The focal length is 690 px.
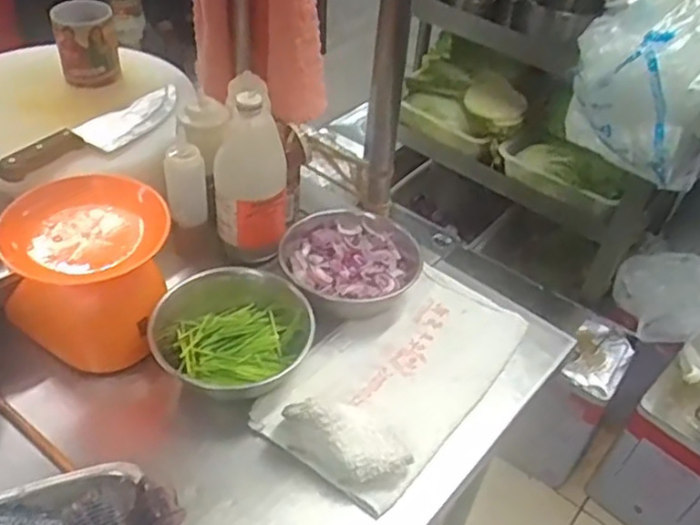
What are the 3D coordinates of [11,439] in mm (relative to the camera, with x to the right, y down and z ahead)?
(-337, 176, 685)

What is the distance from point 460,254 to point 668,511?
2.313ft

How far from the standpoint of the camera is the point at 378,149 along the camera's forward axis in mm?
864

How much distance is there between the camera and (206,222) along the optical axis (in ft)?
2.826

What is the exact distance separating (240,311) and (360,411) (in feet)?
0.592

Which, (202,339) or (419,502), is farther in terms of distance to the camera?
(202,339)

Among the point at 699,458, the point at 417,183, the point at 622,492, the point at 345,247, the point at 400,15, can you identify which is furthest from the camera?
the point at 417,183

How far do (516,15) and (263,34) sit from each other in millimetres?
600

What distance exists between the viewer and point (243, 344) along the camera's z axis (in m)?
0.728

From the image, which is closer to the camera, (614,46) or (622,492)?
(614,46)

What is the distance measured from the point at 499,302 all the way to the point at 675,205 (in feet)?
2.635

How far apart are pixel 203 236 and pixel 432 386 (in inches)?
13.49

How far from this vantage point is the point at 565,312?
1521 millimetres

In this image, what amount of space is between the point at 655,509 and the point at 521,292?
0.543 m

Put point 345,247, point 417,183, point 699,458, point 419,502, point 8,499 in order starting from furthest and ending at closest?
point 417,183 → point 699,458 → point 345,247 → point 419,502 → point 8,499

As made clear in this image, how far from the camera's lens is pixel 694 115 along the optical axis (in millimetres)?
1015

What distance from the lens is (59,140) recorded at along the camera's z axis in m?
0.828

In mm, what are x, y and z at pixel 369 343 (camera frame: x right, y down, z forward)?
(23, 93, 794)

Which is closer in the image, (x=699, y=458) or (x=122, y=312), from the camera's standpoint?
(x=122, y=312)

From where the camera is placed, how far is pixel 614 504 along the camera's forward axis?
1.526 m

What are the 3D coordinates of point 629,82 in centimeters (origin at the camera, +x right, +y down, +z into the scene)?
(39.6, -25.5, 97.6)

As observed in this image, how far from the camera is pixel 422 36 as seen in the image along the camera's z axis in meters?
1.687

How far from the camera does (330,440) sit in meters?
0.640
